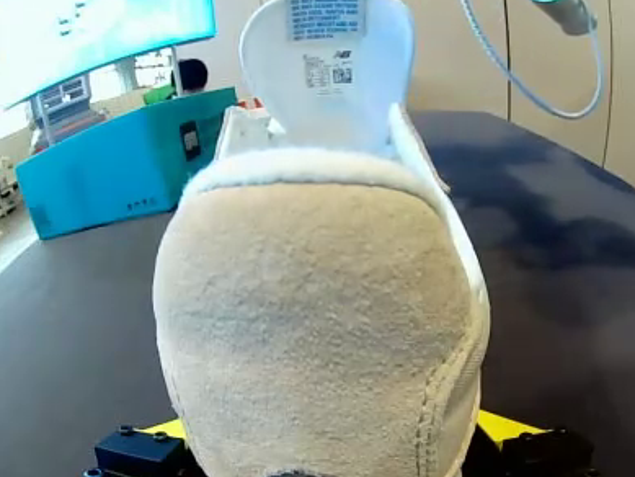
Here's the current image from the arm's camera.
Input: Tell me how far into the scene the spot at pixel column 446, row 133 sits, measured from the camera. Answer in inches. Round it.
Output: 25 inches
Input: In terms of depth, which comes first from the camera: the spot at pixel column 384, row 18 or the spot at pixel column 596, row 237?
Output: the spot at pixel column 384, row 18
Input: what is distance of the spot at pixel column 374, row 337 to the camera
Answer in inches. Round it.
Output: 2 inches
